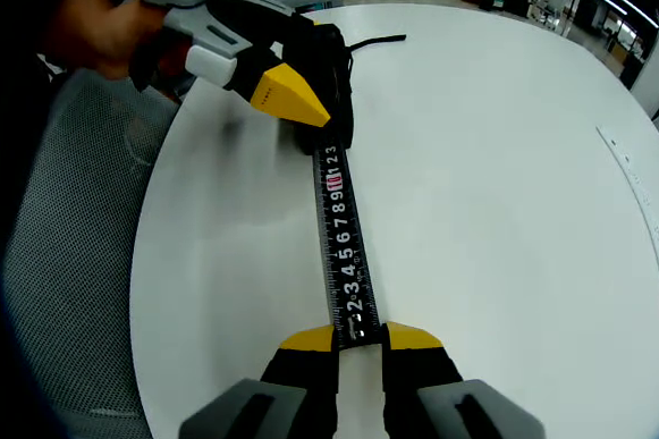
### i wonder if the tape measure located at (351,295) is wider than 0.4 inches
Yes

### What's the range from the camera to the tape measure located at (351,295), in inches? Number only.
4.7

